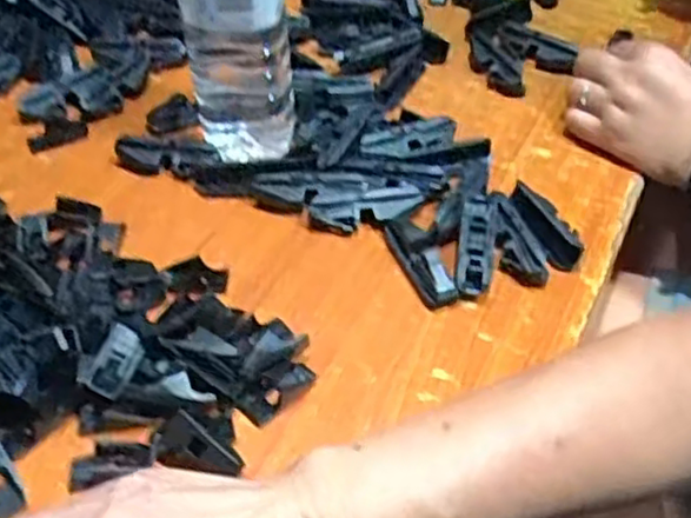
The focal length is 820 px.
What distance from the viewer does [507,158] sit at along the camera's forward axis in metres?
0.585

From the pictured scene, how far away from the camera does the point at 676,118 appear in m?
0.541

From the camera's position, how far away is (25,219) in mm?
536

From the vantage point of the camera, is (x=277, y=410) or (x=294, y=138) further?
(x=294, y=138)

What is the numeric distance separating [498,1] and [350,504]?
54.0 cm

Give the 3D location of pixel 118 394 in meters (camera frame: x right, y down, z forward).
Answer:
(-0.116, 0.070, 0.425)

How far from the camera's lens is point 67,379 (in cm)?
43.4

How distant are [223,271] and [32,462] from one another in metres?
0.153

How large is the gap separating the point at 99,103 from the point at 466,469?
1.413ft

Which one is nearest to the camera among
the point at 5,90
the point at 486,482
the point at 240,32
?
the point at 486,482

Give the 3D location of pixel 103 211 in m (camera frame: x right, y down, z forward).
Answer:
(-0.159, -0.031, 0.551)

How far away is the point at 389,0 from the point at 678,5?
0.263 meters

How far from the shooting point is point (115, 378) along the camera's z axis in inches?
16.86

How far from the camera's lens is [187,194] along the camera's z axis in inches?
22.13

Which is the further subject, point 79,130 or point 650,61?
point 79,130

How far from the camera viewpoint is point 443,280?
47.4 centimetres

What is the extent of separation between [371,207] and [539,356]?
146 mm

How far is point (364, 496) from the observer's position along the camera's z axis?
0.317 meters

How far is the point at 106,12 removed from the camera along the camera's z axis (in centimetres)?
70.4

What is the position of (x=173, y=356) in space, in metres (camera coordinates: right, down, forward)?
(-0.091, 0.052, 0.441)

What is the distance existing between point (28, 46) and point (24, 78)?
0.032 metres

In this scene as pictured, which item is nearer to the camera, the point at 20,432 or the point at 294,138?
the point at 20,432

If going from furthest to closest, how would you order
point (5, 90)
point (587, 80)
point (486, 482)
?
point (5, 90)
point (587, 80)
point (486, 482)
